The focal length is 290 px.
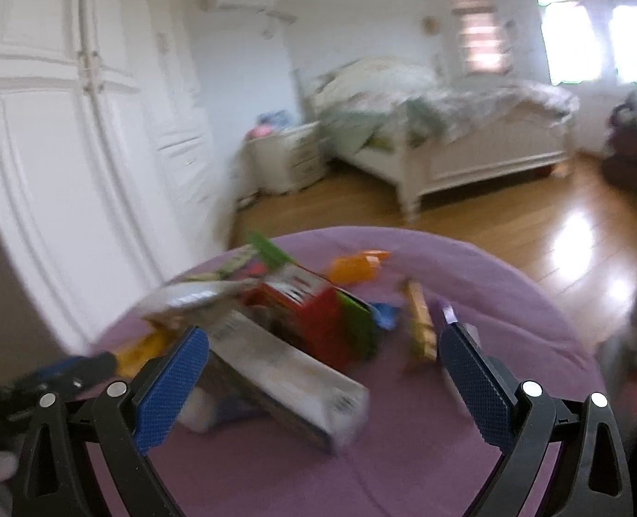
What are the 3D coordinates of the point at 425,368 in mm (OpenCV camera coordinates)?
(84, 87, 203)

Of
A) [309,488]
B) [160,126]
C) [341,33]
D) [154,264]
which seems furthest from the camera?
[341,33]

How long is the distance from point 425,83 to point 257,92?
2185mm

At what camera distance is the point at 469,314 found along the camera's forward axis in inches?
9.24

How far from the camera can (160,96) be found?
46.74 inches

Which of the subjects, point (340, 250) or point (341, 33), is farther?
point (341, 33)

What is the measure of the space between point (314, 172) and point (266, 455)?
10.094 ft

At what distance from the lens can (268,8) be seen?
9.188ft

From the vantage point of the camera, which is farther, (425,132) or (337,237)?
(425,132)

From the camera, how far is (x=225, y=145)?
2.952m

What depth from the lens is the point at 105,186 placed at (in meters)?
0.598

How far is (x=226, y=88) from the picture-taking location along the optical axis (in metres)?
2.795

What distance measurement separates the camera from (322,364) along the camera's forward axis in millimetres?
179

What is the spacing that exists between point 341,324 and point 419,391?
7.9cm

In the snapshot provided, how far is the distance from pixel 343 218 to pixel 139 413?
2.041m

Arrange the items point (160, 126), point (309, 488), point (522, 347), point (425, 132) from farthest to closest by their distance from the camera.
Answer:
point (425, 132), point (160, 126), point (522, 347), point (309, 488)

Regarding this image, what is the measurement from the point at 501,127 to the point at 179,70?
251.6 cm

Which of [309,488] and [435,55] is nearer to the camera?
[309,488]

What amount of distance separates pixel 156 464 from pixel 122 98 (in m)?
1.080

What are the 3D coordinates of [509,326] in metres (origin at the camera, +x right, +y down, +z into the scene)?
(0.169, 0.061, 0.206)

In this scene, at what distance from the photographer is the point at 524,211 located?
1.498m

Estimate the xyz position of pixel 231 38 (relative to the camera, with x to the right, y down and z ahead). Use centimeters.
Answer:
(-108.2, -271.9, 263.6)

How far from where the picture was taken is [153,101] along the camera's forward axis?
3.458ft
